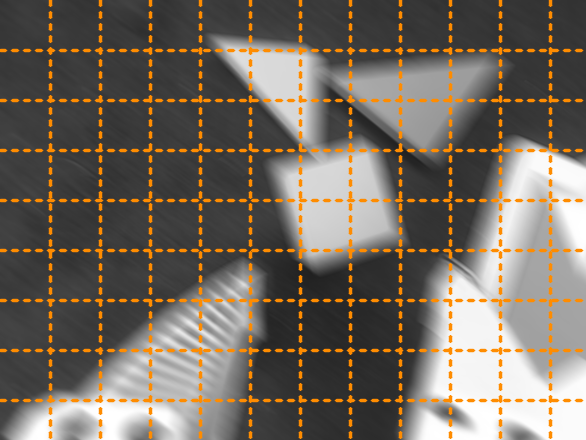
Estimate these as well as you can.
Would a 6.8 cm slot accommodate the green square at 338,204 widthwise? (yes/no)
yes

